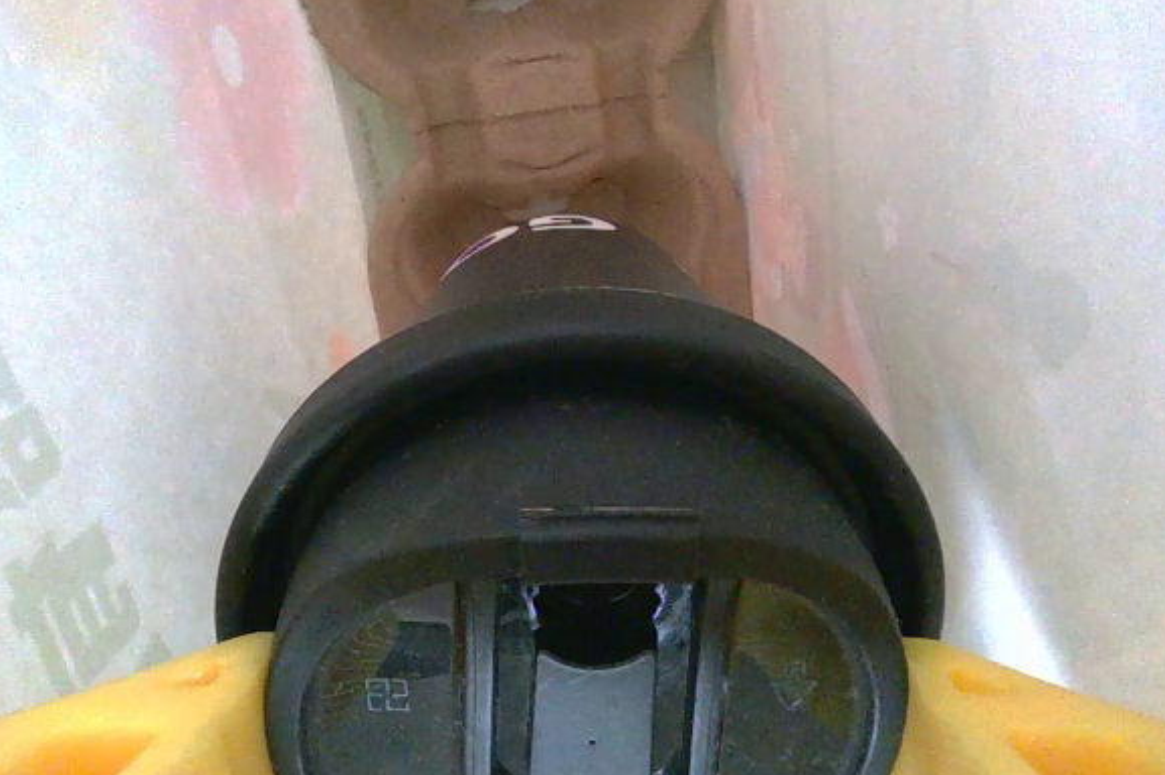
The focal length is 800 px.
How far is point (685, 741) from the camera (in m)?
0.078
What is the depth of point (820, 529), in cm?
7.3
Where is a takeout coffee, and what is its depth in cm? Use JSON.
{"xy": [584, 594], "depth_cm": 7.4}
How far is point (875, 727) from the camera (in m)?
0.079
